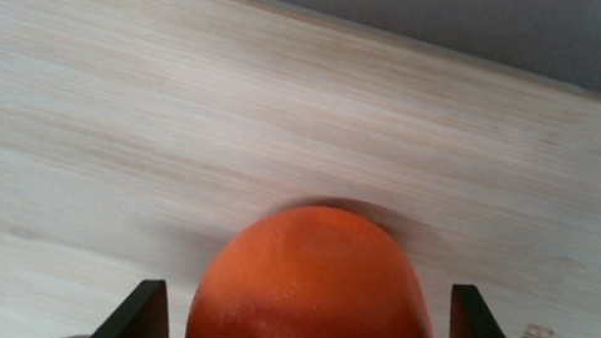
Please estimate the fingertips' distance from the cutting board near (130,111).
9.0 cm
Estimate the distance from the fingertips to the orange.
4.1 cm
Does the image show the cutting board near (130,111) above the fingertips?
yes
